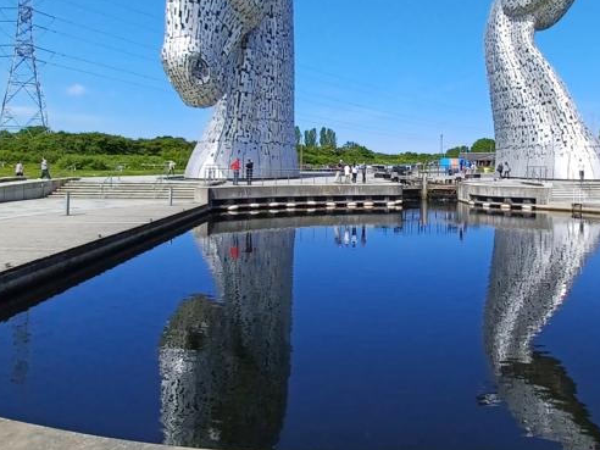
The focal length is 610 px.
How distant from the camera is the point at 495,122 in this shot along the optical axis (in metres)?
30.9

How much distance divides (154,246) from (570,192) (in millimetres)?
17251

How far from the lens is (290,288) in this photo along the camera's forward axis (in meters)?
11.9

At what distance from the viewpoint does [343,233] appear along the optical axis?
2012 cm

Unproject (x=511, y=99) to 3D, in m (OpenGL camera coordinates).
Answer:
(10.52, 6.23, -28.56)

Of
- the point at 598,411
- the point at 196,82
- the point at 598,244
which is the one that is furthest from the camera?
the point at 196,82

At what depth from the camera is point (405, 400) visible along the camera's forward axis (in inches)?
246

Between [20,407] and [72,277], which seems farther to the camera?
[72,277]

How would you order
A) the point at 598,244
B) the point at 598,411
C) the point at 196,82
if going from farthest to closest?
the point at 196,82, the point at 598,244, the point at 598,411

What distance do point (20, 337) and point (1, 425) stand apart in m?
4.65

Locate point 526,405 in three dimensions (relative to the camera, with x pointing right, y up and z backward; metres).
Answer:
(2.23, -1.75, -5.93)

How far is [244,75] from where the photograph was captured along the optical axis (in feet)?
81.1

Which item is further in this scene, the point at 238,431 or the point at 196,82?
the point at 196,82

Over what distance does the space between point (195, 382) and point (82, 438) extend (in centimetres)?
270

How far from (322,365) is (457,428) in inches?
88.0

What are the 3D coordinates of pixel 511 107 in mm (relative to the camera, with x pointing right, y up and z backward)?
(10602, 5856, -28838)

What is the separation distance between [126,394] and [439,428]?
325cm

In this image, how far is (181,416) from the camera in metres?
6.20

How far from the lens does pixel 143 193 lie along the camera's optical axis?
2617cm

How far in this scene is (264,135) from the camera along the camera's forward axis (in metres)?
26.4

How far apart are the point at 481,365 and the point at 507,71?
2425cm

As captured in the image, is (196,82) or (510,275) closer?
(510,275)

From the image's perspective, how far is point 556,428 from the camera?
5423mm
